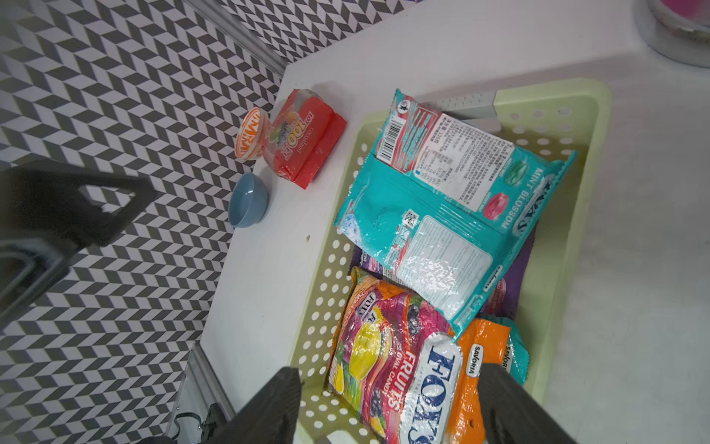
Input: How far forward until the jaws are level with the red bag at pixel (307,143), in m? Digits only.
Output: 0.366
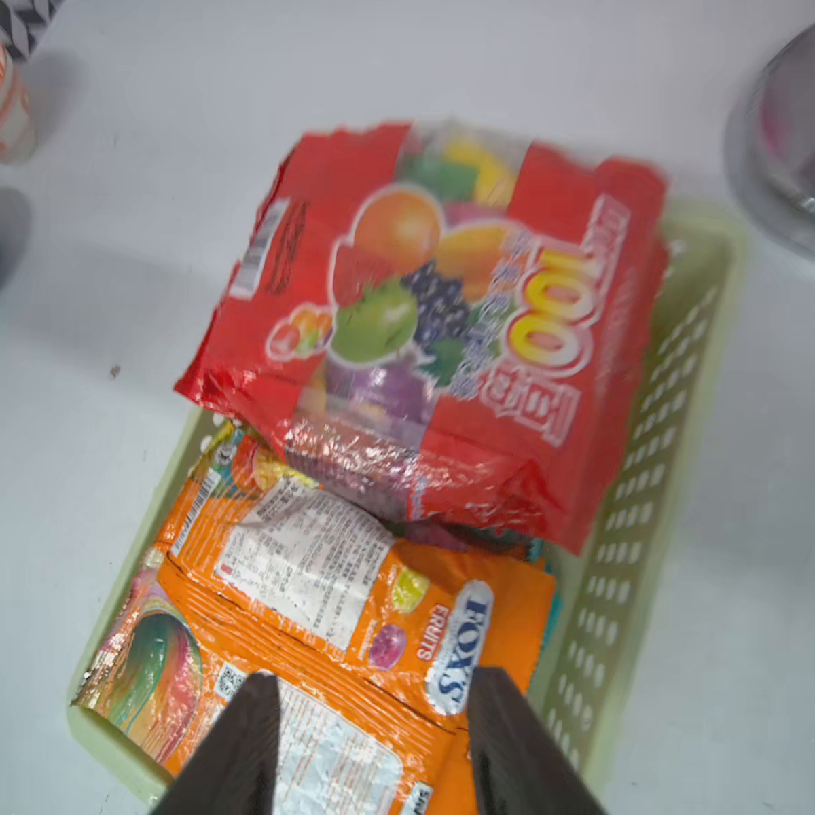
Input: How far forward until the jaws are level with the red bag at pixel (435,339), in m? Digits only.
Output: 0.103
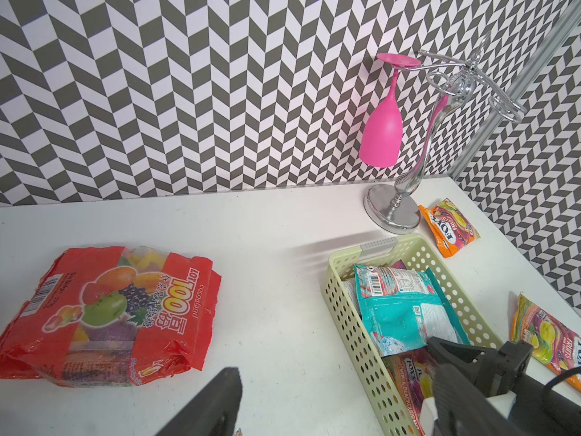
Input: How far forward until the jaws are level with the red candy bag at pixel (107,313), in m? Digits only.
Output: 0.137
